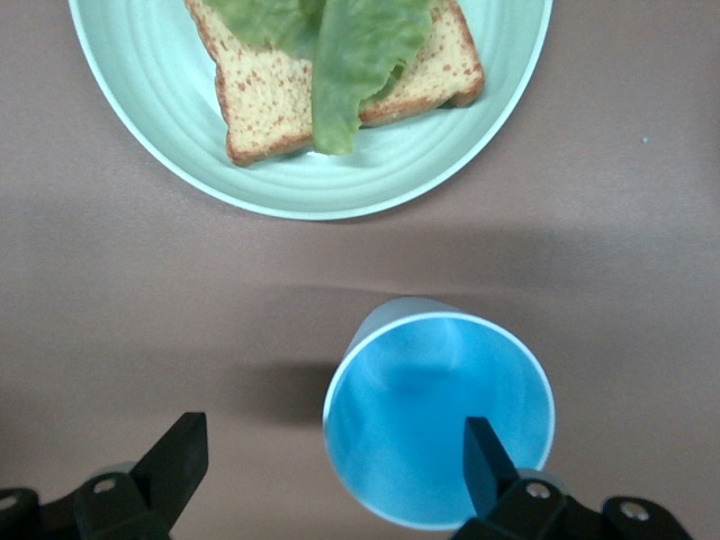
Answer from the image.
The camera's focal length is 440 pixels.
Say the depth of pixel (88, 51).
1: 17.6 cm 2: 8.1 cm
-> 1
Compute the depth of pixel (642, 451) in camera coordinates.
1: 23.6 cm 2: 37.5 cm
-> 1
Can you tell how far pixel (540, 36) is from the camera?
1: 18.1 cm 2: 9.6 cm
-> 1
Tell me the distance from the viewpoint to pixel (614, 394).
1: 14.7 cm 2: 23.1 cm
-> 2
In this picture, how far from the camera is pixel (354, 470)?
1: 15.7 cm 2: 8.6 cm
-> 1
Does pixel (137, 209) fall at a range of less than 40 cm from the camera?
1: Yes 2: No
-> 1
